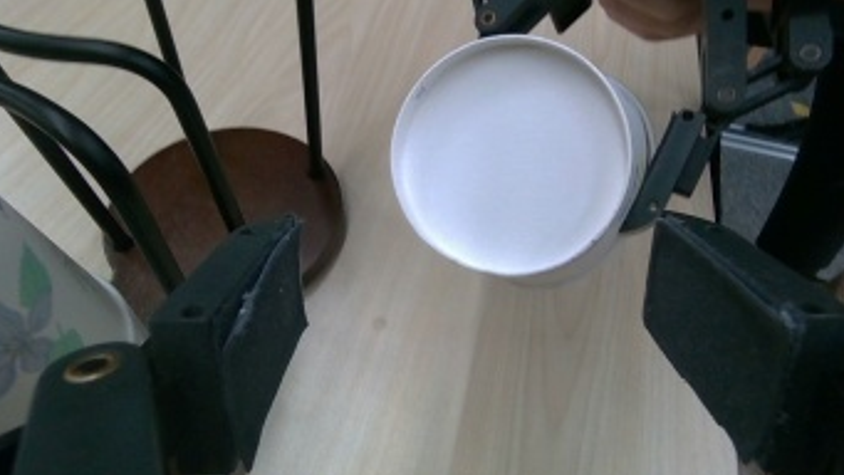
The cup at column 523, row 139: how wide? (Unit: millimeters)
=> 54 mm, roughly.
